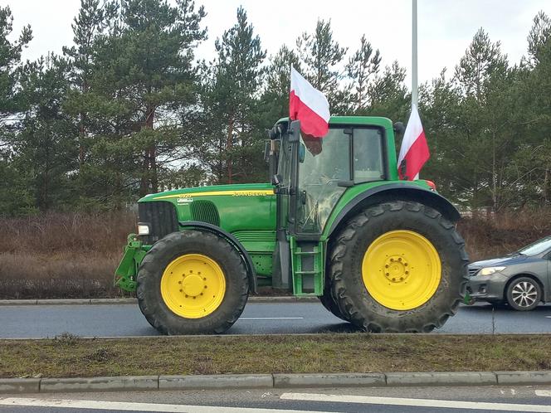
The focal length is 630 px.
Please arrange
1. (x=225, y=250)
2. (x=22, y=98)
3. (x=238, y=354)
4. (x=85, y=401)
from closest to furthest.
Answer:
1. (x=85, y=401)
2. (x=238, y=354)
3. (x=225, y=250)
4. (x=22, y=98)

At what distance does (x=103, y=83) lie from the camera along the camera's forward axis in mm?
27562

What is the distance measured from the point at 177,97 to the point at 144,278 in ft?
67.2

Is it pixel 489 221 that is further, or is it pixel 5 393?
pixel 489 221

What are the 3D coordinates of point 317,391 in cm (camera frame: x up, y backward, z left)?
(-171, -586, -39)

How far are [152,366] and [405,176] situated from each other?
14.8 ft

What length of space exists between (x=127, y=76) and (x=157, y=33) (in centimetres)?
259

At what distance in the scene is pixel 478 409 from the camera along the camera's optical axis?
5355mm

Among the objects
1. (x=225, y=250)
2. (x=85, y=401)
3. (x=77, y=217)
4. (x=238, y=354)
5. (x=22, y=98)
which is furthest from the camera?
(x=22, y=98)

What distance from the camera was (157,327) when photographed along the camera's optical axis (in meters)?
7.98

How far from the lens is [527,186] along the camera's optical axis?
2678cm

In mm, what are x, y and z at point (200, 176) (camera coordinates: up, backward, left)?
(1344, -28125, 3332)

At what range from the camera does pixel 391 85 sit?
3134 centimetres

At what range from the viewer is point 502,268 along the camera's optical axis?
12.2m

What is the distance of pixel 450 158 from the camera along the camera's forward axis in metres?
28.4

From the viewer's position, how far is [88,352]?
271 inches

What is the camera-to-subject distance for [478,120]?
27234 millimetres

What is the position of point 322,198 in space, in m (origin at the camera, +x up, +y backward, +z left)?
(0.10, -8.39, -0.62)

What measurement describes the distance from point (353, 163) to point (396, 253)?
4.32 feet

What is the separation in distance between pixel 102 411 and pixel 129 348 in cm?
181

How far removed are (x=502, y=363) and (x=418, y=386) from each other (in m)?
1.06

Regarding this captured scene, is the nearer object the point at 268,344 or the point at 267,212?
the point at 268,344
